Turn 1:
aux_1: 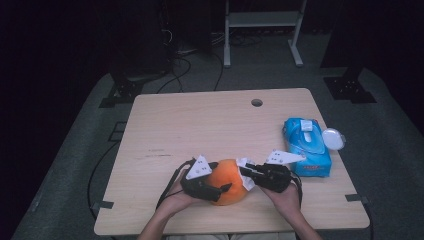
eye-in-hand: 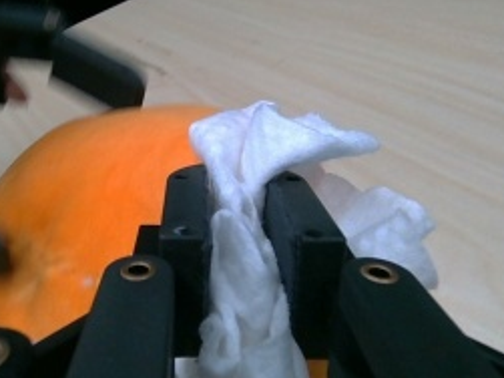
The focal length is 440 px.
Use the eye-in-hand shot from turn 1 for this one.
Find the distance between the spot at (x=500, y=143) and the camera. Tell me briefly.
I'd say 25.4 cm.

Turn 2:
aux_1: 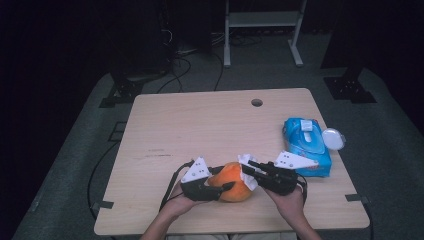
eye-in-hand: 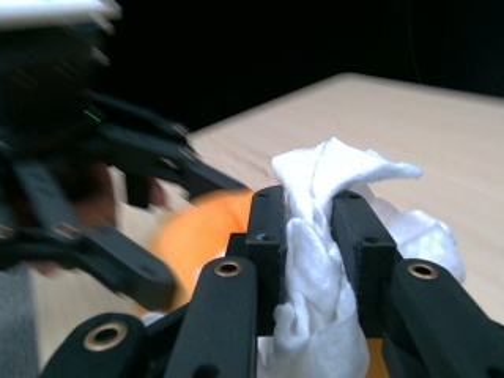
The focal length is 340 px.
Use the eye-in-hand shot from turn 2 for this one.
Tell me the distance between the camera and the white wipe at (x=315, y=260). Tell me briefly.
It's 8.2 cm away.

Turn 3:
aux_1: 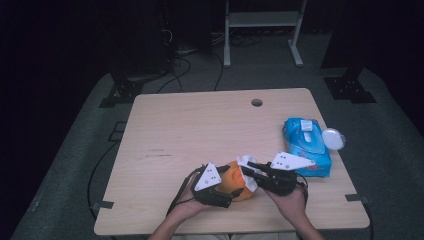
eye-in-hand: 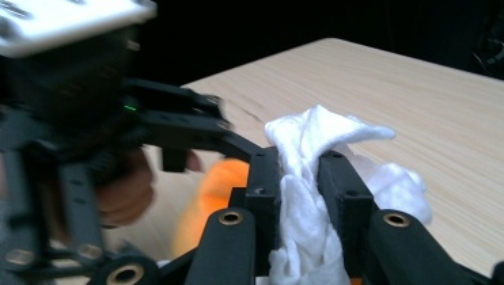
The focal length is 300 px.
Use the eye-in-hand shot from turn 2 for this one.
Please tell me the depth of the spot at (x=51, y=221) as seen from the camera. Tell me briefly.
13.1 cm, roughly.

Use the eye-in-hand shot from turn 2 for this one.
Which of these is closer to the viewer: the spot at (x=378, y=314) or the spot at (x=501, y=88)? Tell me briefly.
The spot at (x=378, y=314) is closer.

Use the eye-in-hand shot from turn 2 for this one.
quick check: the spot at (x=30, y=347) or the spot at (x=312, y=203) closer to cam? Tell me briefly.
The spot at (x=312, y=203) is the nearer one.

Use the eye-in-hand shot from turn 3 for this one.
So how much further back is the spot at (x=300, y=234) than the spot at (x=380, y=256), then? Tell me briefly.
The spot at (x=300, y=234) is 2.0 cm farther back.

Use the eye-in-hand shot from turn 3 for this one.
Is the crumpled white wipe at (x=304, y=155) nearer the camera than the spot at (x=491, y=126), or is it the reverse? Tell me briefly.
It's the crumpled white wipe at (x=304, y=155).

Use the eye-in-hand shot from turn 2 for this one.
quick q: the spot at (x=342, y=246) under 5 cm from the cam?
No

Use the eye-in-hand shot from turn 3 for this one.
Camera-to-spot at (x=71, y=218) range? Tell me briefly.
12.2 cm from the camera.

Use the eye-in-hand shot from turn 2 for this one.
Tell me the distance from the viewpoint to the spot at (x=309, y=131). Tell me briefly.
The camera is 48.9 cm from the spot at (x=309, y=131).

